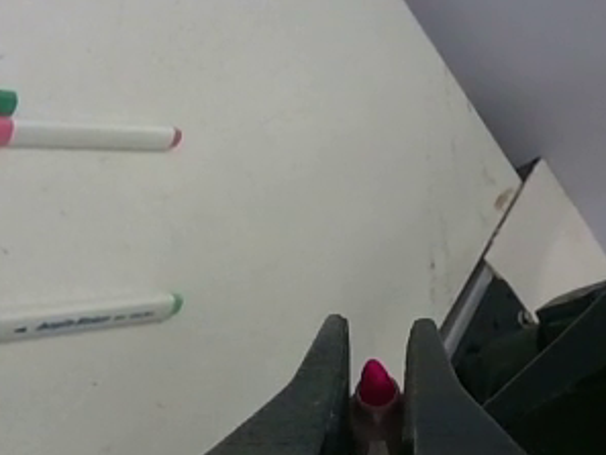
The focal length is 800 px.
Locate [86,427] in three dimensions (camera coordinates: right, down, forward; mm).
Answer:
(-87, 82, 339)

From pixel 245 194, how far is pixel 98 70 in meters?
0.10

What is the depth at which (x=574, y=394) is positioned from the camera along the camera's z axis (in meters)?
0.16

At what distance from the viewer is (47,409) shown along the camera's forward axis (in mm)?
332

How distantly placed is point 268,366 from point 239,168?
116 millimetres

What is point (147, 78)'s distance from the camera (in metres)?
0.44

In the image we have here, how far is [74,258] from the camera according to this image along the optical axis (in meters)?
0.37

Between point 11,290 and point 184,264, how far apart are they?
0.09 m

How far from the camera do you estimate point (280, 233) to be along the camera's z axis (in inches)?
18.30

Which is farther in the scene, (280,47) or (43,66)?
(280,47)

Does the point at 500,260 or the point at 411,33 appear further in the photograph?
the point at 411,33

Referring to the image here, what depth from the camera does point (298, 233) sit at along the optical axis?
0.48m

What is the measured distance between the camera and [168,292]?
39.4cm

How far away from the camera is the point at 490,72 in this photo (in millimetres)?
728

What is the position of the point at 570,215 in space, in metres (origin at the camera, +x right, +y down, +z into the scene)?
(0.260, -0.012, 0.749)

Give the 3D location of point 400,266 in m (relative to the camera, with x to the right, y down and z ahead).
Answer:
(0.066, 0.026, 0.534)

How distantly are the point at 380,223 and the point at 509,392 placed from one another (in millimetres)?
373

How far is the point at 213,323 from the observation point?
0.41 m

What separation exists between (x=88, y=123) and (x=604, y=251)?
0.54m

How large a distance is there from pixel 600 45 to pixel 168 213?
0.44m

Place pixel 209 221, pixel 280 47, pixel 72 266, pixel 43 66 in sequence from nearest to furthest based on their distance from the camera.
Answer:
pixel 72 266, pixel 43 66, pixel 209 221, pixel 280 47

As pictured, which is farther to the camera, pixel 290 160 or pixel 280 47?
pixel 280 47

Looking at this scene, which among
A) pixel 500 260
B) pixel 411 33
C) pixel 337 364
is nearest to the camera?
pixel 337 364
